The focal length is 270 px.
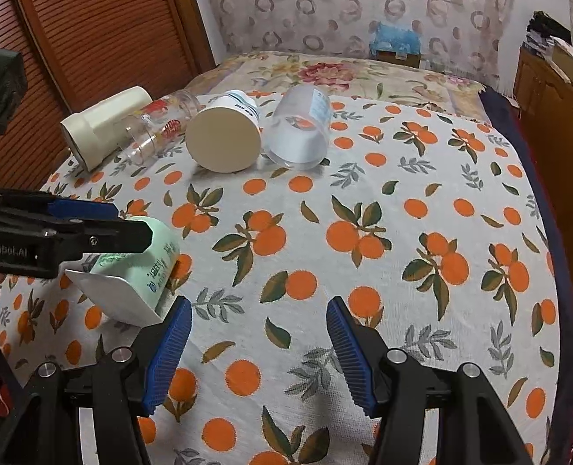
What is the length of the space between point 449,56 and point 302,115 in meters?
2.027

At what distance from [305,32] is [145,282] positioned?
7.168 ft

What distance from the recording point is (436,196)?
212 mm

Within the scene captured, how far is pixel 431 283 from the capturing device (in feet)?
0.545

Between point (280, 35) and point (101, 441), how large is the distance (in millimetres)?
2338

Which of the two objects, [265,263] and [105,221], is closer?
[105,221]

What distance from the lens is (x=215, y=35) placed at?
6.046 ft

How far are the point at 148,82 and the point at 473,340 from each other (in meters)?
1.321

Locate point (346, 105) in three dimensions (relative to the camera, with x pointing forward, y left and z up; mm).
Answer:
(322, -81, 165)

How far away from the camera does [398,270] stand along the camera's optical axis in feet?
0.577

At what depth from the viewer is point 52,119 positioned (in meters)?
0.616

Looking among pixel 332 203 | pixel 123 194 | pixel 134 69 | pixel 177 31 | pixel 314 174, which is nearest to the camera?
pixel 332 203

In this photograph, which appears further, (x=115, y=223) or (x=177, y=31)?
(x=177, y=31)

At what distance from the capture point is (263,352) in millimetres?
153

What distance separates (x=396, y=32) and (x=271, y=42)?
99.7 centimetres

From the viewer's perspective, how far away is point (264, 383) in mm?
141

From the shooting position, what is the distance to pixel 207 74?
3.640 ft

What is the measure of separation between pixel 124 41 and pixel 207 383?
4.045 feet

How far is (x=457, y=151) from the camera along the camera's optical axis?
248mm

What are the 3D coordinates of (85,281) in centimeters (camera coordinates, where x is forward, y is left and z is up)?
(13.2, 12.3, -3.1)

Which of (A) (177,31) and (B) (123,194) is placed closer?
(B) (123,194)

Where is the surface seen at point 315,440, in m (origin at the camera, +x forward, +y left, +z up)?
(0.117, -0.020, -0.114)

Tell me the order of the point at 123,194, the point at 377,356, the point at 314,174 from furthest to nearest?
the point at 123,194 → the point at 314,174 → the point at 377,356
